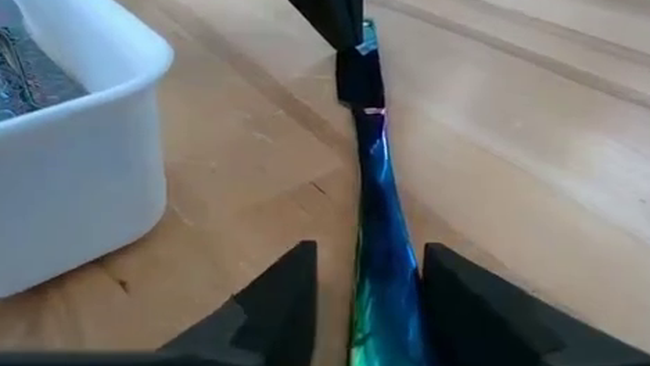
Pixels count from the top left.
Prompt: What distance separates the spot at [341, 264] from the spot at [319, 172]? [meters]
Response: 0.043 meters.

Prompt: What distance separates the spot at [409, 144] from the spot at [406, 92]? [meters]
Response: 0.043 meters.

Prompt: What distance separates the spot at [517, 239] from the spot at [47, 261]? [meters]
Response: 0.130 meters.

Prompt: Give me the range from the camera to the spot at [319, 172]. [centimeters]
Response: 16.1 centimeters.

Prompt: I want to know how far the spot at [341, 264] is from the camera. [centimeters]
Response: 12.8 centimeters.

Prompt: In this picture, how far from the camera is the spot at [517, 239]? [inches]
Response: 5.4 inches.

